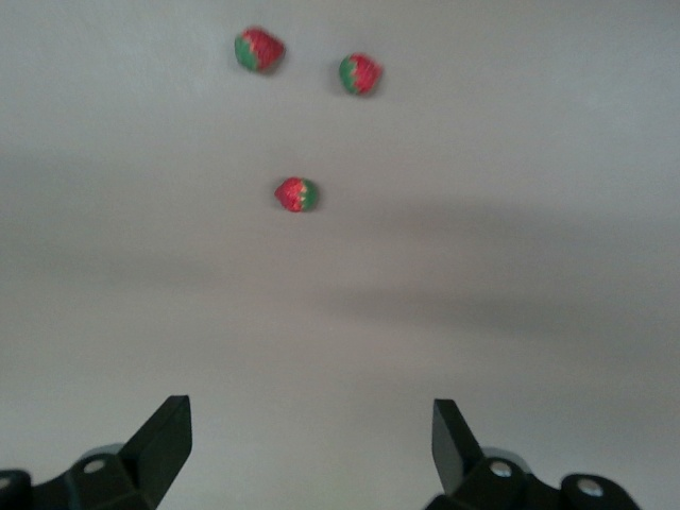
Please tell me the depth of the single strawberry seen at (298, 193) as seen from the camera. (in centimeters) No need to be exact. approx. 37 centimeters
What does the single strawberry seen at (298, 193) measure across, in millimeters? approx. 40 millimeters
